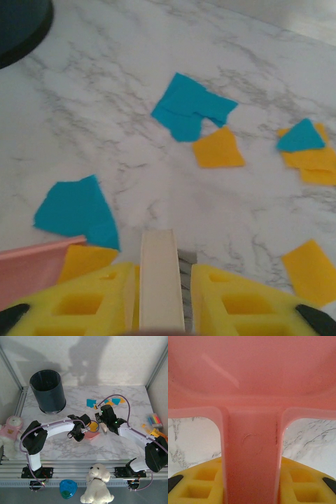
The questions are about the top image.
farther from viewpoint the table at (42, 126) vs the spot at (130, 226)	The table at (42, 126).
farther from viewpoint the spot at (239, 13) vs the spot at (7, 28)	The spot at (239, 13).
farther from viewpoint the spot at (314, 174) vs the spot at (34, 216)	The spot at (314, 174).
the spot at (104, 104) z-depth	318mm.
